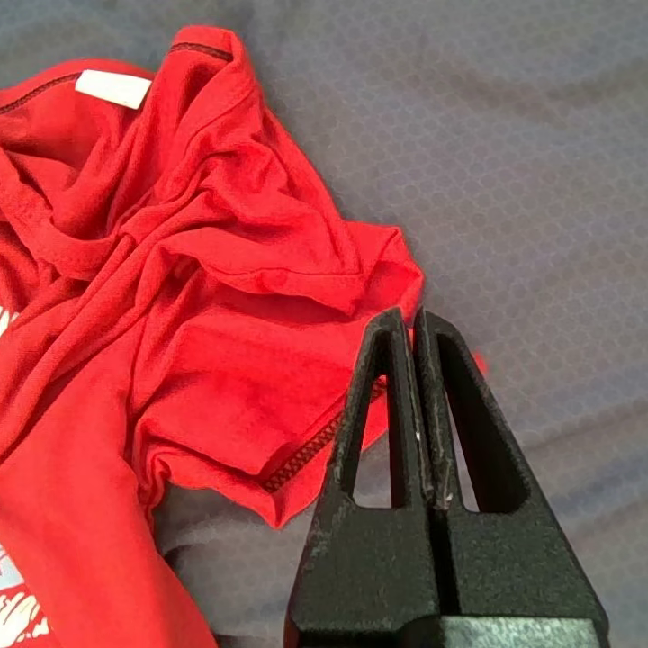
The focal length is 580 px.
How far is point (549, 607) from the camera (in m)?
0.067
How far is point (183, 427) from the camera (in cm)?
24.6
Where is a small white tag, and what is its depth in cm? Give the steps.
Position in the image: (113, 89)
Edges: (79, 76), (145, 95)
Span in pixels = √((145 − 79)² + (95 − 76)²) = 69 px
Real span ≈ 3.1 cm
Distance = focal length × real span / span in pixels = 580 × 3.1 / 69 = 26.1 cm
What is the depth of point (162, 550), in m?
0.248
